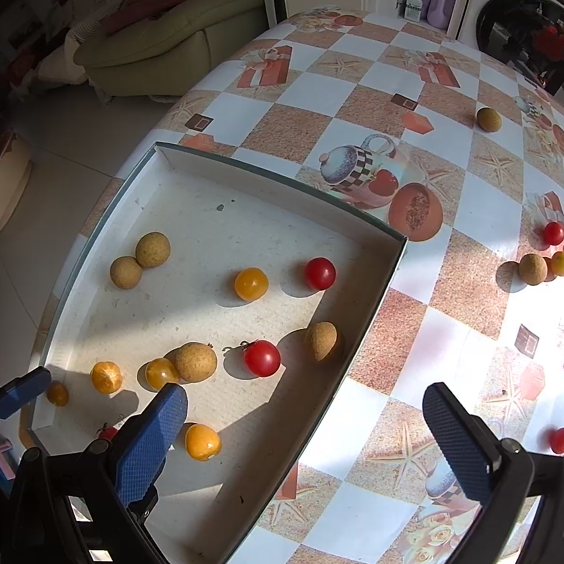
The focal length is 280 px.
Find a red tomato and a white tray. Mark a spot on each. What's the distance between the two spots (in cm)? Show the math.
Red tomato: pixel (261, 355), depth ≈ 15.9 cm
White tray: pixel (225, 215), depth ≈ 19.7 cm
Offset across the image ≈ 10.2 cm
Depth offset = 19.7 − 15.9 = 3.8 cm
Total distance = √(offset across the image² + depth offset²) = √(10.2² + 3.8²) = 10.9 cm
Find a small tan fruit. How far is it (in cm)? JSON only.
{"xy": [195, 357], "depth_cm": 15.5}
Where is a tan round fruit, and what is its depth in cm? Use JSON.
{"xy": [151, 249], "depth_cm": 17.2}
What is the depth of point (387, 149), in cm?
20.3
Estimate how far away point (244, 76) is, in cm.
22.8
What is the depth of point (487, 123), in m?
0.190
